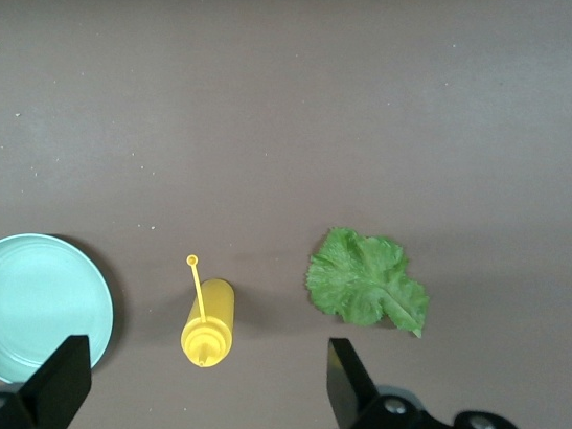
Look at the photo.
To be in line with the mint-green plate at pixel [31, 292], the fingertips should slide 10 inches to the left.
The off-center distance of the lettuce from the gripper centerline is 6 inches to the right.
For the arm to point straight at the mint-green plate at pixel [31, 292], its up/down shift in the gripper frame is 4 inches down.
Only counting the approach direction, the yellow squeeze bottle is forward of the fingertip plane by 8 inches.
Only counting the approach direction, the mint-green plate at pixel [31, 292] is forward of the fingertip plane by 14 inches.
